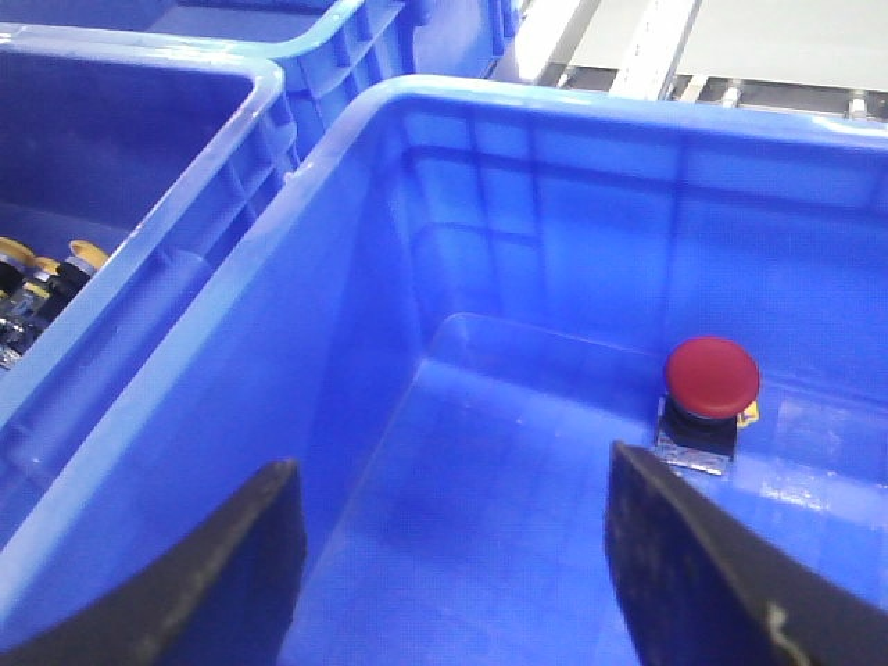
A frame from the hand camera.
### Relative to the gripper, how far over to the left or right is the red button at 712,376? I need it in meters.
0.108 m right.

### How far must the arm move sideways so the gripper is aligned with the blue box at 333,264? I need it in meters.
0.047 m left.

### Say the depth of the blue box at 333,264. I need it in meters.
0.284 m.

